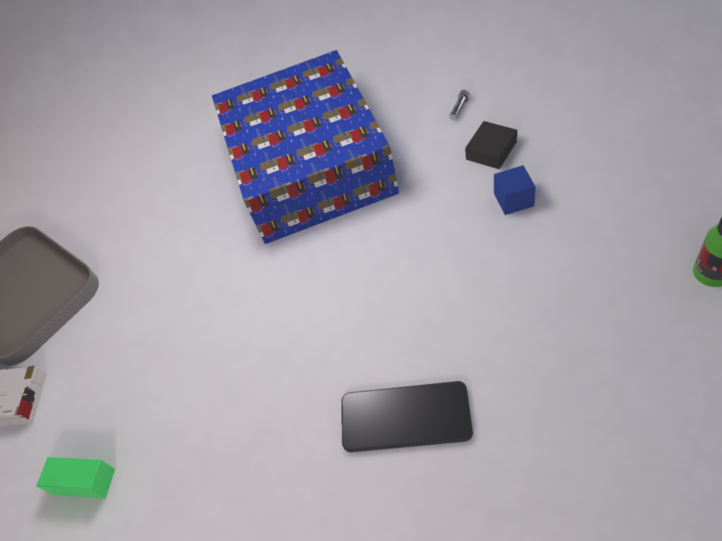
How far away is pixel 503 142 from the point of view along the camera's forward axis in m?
0.94

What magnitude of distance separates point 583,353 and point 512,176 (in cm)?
26.4

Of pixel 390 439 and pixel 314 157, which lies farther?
pixel 314 157

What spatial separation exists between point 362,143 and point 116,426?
0.49 m

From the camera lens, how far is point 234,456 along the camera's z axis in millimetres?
760

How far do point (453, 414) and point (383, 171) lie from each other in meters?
0.36

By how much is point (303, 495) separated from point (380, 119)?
0.61m

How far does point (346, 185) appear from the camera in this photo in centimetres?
90.6

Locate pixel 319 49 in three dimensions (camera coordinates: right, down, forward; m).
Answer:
(-0.078, -0.414, 1.198)

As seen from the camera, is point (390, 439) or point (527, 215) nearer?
point (390, 439)

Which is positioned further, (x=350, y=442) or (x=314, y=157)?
(x=314, y=157)

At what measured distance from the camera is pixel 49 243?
3.354 ft

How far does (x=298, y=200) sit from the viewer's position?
89.8cm

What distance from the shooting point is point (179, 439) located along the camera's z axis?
785 mm

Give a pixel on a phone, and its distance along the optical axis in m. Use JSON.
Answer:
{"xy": [405, 417], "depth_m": 0.741}

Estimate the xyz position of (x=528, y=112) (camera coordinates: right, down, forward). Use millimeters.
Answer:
(263, -249, 1004)

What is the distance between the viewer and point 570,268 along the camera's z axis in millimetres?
826

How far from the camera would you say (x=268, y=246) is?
0.94 meters
